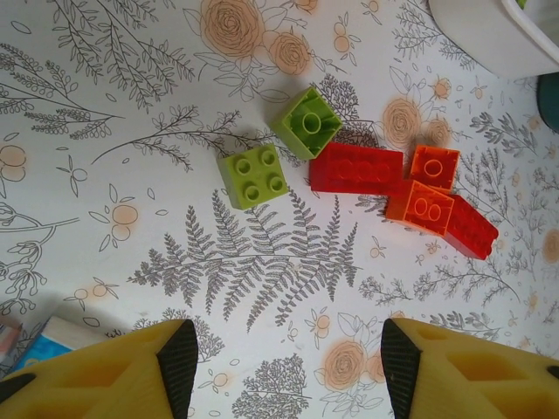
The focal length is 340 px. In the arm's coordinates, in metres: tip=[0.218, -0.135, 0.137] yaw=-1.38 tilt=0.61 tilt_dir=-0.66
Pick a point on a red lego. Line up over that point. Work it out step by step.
Red lego: pixel (350, 169)
Spot straight below the gripper: (191, 256)
Gap right in the picture: about 0.101 m
Gap up in the picture: about 0.052 m
Picture right, in the arm's axes = (cos(yaw), sin(yaw)) = (cos(-1.38), sin(-1.38)) = (0.190, -0.982)
Picture up, in the arm's axes = (-sin(yaw), cos(yaw)) = (0.982, 0.190)
Move = gap right * picture right + gap up * picture up = 0.101 * (0.190, -0.982) + 0.052 * (0.982, 0.190) = (0.070, -0.089) m
Target = tip + move = (0.218, -0.135) + (0.070, -0.089) = (0.288, -0.224) m
Length of the move = sqrt(0.070^2 + (-0.089)^2) = 0.113 m
Lined up to begin with (within 0.02 m)? 0.113 >= 0.02, so no
